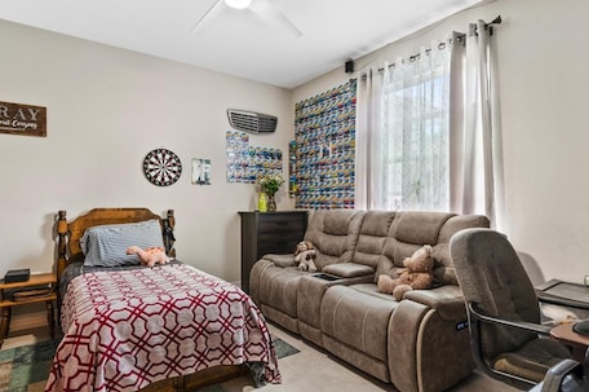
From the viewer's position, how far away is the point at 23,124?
314 centimetres

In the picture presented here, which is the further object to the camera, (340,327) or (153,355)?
(340,327)

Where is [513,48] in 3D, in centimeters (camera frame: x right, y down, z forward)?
(166, -110, 268)

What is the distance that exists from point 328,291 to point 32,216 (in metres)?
2.86

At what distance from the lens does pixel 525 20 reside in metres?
2.63

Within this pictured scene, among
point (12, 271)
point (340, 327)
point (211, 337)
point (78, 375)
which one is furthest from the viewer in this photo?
point (12, 271)

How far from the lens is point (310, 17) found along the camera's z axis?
3.09 metres

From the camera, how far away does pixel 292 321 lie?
299cm

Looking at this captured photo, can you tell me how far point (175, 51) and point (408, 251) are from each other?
3161mm

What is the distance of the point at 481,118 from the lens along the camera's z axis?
9.07 feet

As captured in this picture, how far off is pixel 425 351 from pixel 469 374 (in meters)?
0.58

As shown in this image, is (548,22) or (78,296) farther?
(548,22)

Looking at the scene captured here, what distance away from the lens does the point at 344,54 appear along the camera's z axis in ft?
12.7

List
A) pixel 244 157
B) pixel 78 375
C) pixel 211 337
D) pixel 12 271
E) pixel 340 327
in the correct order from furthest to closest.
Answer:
pixel 244 157 > pixel 12 271 > pixel 340 327 > pixel 211 337 > pixel 78 375

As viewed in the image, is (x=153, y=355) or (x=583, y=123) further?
(x=583, y=123)

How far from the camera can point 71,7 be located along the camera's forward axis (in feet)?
9.51

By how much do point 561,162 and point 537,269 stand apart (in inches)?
30.6

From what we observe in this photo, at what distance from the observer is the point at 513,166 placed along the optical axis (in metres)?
2.64

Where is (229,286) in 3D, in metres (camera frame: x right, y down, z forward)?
(-0.46, 0.65, 2.31)

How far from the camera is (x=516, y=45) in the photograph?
2.67m

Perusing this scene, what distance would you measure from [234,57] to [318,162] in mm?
1584

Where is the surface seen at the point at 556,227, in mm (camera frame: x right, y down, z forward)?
(1835, 230, 2385)

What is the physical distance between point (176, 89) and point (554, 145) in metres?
3.67
